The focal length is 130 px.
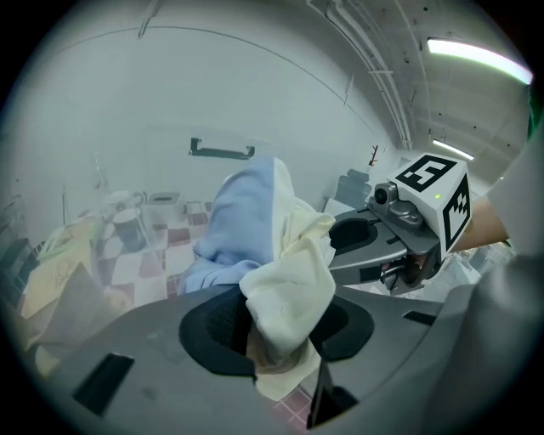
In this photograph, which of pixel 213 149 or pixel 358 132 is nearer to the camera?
pixel 213 149

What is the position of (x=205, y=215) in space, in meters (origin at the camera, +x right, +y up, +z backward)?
(-0.264, 0.006, -0.455)

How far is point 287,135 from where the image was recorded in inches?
53.20

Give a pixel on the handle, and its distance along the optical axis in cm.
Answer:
(221,152), 31.1 cm

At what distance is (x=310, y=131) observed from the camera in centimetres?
145.8

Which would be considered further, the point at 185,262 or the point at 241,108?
the point at 241,108

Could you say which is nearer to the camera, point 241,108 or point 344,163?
point 241,108

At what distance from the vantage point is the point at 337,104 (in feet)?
4.70

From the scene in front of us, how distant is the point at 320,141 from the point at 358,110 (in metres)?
1.21

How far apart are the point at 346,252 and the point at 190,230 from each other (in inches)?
16.32

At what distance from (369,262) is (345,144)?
2464mm

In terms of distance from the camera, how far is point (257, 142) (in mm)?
339

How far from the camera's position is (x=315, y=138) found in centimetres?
154.9

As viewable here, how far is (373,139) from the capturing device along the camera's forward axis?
2240 mm

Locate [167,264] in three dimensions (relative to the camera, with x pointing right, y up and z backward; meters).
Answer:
(-0.249, -0.110, -0.237)

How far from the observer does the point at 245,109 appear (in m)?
1.01

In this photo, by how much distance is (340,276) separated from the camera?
100 mm

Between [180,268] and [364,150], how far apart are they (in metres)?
3.24
